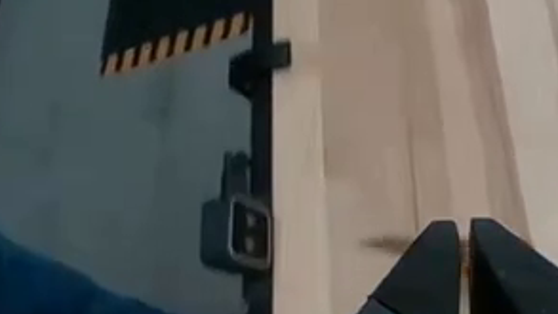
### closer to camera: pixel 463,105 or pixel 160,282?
Pixel 463,105.

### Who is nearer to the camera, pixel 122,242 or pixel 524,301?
Pixel 524,301.

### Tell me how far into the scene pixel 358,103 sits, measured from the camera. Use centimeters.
~46.4 cm.

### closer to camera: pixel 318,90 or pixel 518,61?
Pixel 518,61.

